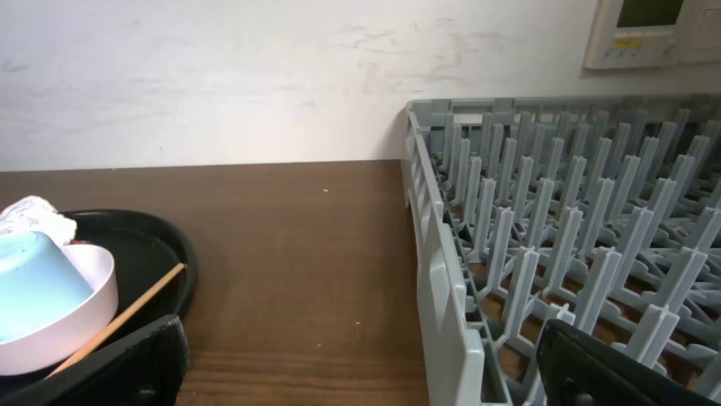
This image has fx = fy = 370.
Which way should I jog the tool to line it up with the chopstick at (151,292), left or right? Left
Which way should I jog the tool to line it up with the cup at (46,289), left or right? Left
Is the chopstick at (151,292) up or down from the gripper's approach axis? Down
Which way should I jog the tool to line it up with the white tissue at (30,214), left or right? Left
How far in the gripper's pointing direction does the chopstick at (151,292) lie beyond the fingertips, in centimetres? Roughly 20.3 centimetres
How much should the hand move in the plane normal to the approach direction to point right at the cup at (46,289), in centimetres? Left 25.8 centimetres; down 11.9 centimetres
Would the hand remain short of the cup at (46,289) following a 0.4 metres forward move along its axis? No
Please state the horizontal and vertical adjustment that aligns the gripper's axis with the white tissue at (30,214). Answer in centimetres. Left 28.6 centimetres; down 7.0 centimetres
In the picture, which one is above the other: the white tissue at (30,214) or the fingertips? The white tissue at (30,214)
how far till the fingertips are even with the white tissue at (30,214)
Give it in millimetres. Roughly 209 millimetres
